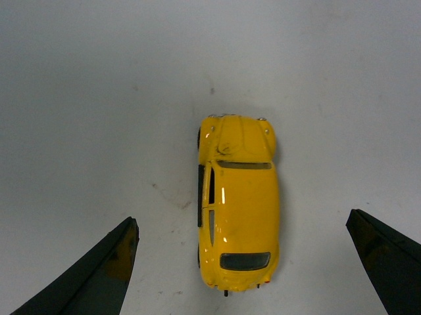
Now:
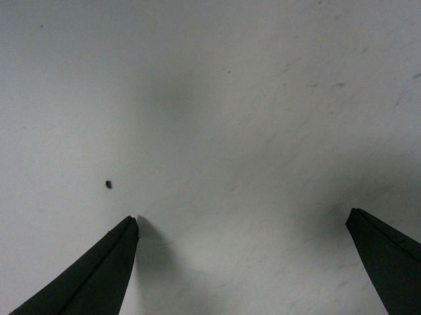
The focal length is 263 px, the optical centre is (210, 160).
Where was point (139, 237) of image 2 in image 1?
moved
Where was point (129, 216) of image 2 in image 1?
on the gripper
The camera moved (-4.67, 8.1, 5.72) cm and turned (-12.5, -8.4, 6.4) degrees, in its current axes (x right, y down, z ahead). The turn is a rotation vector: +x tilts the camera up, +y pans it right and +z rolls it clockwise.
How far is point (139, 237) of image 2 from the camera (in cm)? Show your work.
Same point in image 1: it moved, so can't triangulate
Depth ≈ 10.1 cm
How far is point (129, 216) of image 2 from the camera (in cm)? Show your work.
Same point in image 1: it moves with the camera, so can't triangulate
Depth ≈ 9.8 cm
